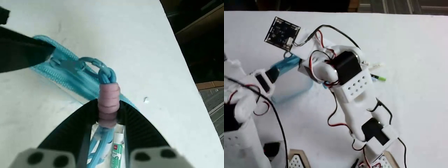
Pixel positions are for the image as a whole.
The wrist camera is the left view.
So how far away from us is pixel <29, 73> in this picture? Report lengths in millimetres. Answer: 303 millimetres
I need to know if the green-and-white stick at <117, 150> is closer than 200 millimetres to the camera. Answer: no
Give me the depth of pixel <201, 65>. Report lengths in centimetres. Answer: 118 centimetres
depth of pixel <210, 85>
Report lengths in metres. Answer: 1.20 metres
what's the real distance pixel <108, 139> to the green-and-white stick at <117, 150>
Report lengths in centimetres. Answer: 21 centimetres
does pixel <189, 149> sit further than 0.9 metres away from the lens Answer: no
